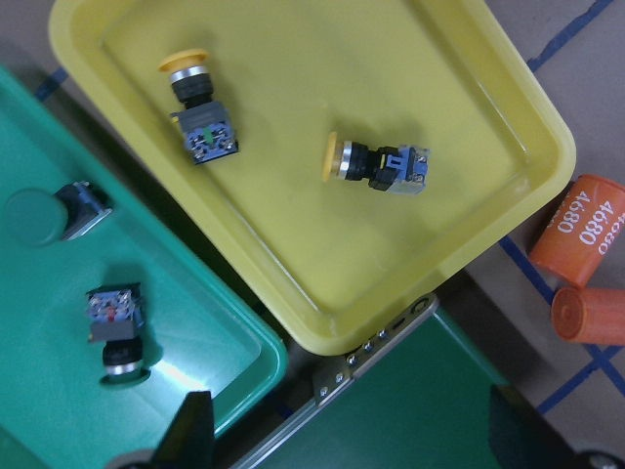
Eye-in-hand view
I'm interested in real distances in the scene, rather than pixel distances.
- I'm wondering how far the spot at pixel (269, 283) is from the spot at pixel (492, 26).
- 0.248 meters
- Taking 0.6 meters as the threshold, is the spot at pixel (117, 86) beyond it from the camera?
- No
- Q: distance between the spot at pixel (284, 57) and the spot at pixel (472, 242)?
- 0.203 meters
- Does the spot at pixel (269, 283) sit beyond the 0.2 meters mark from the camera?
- Yes
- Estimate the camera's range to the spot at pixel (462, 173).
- 0.368 meters
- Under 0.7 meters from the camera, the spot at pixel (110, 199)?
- Yes
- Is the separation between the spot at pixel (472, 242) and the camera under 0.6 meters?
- Yes
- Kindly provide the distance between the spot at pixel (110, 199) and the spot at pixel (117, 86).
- 0.086 meters
